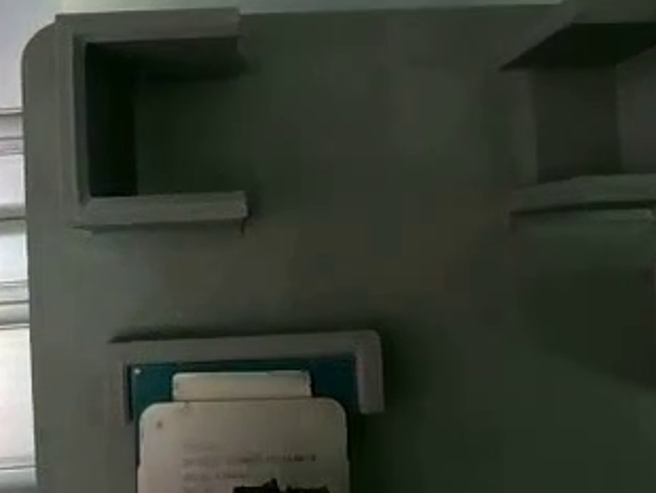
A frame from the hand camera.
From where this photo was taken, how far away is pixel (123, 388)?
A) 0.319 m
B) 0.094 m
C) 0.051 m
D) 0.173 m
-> D
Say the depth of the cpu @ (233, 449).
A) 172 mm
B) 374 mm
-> A
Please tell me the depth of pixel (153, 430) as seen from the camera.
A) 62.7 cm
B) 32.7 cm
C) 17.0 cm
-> C
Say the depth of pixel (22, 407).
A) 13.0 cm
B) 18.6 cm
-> B
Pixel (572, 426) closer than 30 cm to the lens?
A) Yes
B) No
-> A
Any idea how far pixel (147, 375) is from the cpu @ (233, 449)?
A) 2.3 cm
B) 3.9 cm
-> A
